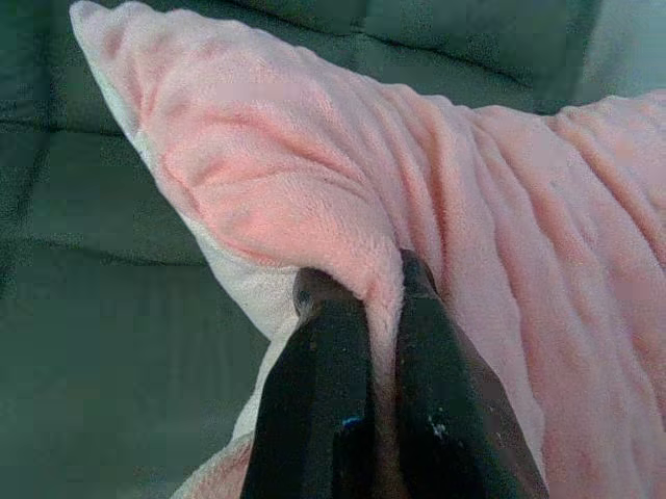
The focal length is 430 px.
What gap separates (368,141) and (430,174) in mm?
21

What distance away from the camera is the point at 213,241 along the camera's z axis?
4.22 inches

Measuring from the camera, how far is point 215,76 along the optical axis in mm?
115

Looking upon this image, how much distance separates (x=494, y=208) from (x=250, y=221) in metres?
0.073

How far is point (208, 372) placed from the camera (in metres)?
0.427

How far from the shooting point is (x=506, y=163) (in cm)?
14.0

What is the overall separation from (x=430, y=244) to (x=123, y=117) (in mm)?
104

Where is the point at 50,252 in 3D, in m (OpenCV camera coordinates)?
(-0.329, 0.000, 0.479)

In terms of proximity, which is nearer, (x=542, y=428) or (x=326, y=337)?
(x=326, y=337)

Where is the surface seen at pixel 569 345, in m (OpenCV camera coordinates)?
(0.058, 0.024, 0.108)

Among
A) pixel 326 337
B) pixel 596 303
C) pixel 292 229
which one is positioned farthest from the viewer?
pixel 596 303

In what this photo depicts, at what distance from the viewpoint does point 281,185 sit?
0.091 metres

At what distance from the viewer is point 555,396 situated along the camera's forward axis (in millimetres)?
99

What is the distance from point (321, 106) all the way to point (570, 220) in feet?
0.274

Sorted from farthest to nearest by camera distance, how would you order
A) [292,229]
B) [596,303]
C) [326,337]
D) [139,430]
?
[139,430] → [596,303] → [292,229] → [326,337]

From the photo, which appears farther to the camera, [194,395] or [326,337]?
[194,395]

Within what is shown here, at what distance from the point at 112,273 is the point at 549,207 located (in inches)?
18.99

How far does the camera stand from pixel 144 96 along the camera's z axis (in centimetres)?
12.8

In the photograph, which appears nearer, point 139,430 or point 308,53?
point 308,53

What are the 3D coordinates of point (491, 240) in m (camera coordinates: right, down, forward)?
(0.040, -0.003, 0.113)

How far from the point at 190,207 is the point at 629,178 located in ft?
0.470

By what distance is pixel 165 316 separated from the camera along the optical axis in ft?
1.516

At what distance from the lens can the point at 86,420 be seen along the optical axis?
0.370m
